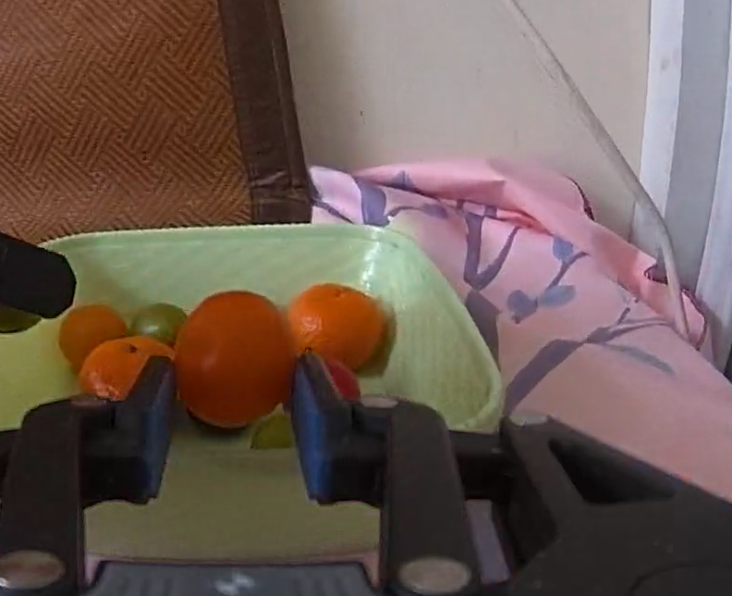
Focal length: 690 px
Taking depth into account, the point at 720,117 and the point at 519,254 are 0.166 meters apart.
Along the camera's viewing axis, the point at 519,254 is 0.403 meters out.
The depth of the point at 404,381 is 0.260 meters.
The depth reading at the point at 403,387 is 0.259 meters.
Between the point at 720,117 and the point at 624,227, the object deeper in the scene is the point at 624,227.
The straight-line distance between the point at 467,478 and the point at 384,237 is 0.214 meters.
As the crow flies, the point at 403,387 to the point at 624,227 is 0.296 meters.
